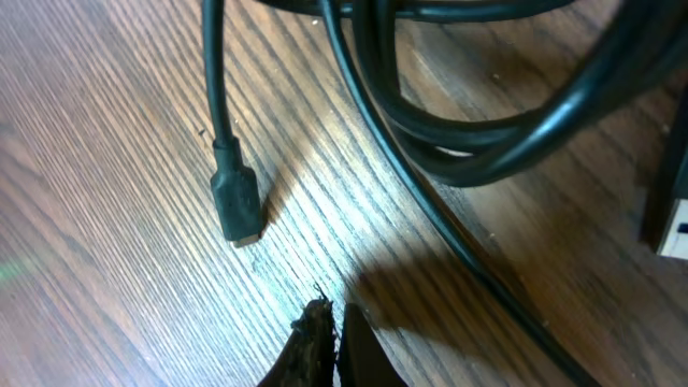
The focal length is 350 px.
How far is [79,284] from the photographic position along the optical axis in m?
0.183

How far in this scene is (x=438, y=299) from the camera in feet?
0.311

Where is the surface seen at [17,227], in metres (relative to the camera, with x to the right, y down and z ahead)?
(-0.190, 0.021, 0.203)

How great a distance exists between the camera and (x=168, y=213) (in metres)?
0.140

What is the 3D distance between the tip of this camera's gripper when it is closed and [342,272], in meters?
0.016

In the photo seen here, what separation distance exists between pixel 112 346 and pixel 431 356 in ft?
0.556

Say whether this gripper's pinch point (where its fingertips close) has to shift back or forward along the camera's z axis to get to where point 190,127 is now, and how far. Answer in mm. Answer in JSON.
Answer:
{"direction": "forward", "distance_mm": 30}

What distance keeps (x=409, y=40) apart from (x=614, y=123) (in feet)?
0.157

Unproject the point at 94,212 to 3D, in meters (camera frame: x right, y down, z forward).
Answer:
(-0.117, 0.010, 0.164)

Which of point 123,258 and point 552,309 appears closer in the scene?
point 552,309

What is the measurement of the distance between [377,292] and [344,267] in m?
0.012

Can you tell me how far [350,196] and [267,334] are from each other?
65 mm

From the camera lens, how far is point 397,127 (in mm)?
85

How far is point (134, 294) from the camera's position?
16.1 centimetres

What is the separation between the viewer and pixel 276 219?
4.52 inches

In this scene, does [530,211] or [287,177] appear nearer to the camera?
[530,211]

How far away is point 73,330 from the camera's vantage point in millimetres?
195

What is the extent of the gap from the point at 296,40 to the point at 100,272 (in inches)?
6.02

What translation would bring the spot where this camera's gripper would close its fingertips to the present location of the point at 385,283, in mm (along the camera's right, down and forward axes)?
(13, -8, 6)

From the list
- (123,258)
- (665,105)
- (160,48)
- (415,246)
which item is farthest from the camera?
(123,258)

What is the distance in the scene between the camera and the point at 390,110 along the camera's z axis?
0.254 feet

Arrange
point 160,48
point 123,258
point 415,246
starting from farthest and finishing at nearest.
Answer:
point 123,258, point 160,48, point 415,246

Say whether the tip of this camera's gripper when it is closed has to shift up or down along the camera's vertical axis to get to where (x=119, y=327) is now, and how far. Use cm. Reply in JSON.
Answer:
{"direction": "down", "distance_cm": 3.3}

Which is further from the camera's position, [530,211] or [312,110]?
[312,110]

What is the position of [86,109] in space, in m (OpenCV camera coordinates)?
(-0.112, -0.036, 0.152)

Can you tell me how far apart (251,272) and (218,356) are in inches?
1.79

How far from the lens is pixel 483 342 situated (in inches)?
3.60
